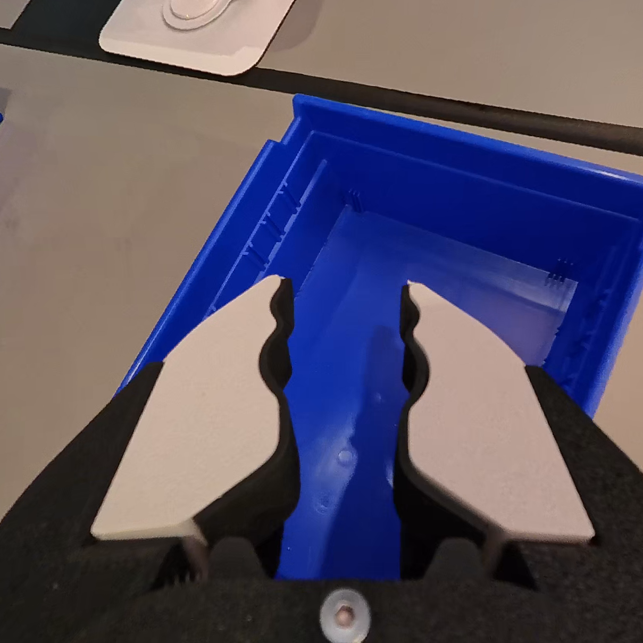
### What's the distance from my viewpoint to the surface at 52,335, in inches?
16.0 in

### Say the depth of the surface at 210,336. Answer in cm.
10.1 cm

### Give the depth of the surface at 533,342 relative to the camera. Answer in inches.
10.8 in

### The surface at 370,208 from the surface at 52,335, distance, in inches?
12.1 in

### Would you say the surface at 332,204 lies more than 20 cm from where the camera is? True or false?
true

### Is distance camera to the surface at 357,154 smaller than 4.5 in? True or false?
false

